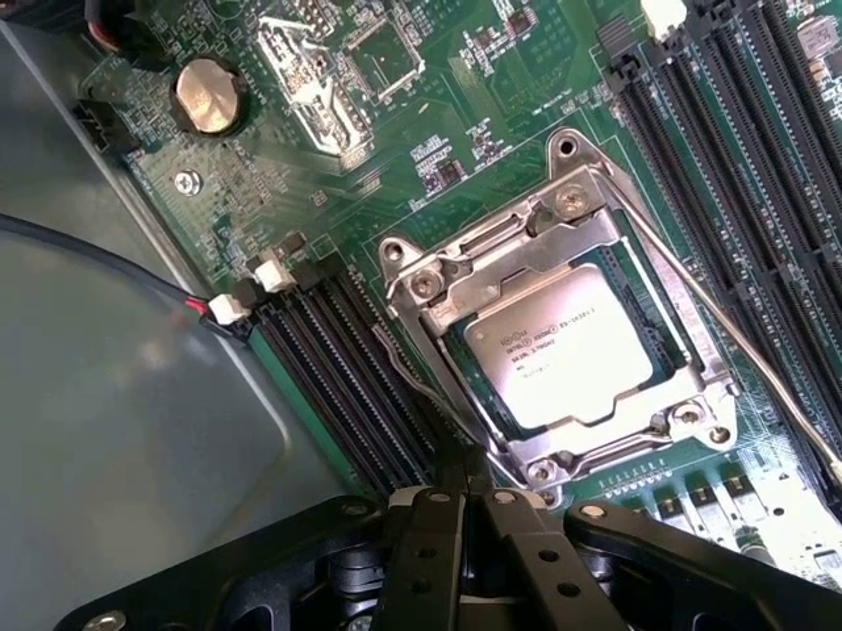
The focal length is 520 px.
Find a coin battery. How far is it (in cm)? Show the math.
Position in the image: (212, 99)
Edge pixels: (210, 58), (210, 134)
Apparent size = 134 - 58 = 76 px
True size: about 2.1 cm
Depth = focal length * true size / apparent size = 520 * 2.1 / 76 = 14.4 cm
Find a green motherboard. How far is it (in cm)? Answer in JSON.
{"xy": [461, 146], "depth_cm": 14.3}
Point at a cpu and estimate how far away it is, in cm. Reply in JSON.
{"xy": [572, 347], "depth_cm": 14.6}
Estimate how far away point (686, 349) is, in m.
0.142
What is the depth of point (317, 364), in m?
0.171
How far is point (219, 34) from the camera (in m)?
0.148
